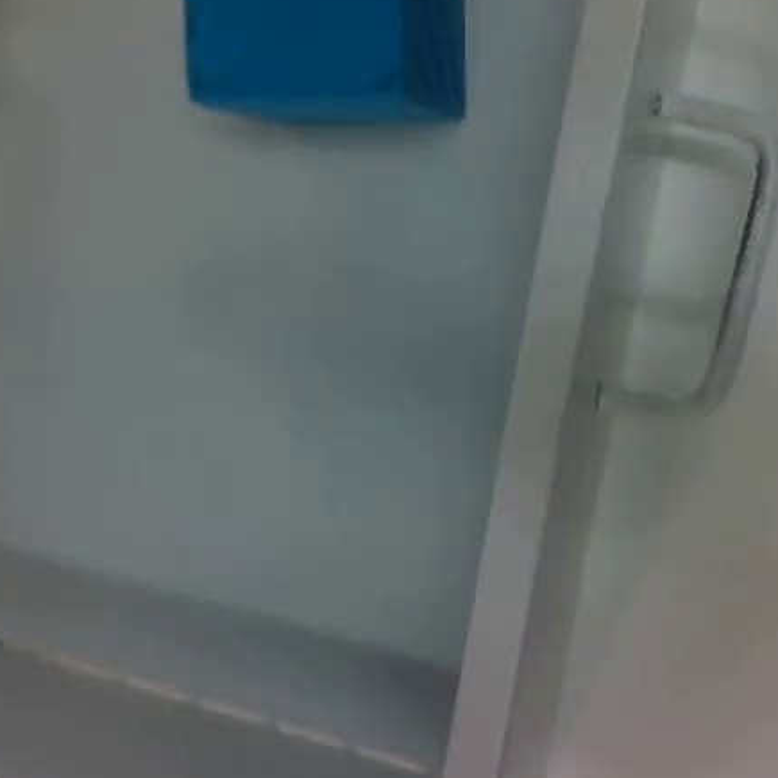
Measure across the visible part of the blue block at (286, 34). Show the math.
True size ≈ 6.9 cm
Edge pixels: (186, 34), (464, 34)
Size in pixels = 464 − 186 = 278 px
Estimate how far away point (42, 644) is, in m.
0.349
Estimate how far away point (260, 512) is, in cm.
32.3
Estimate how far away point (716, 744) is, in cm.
27.6
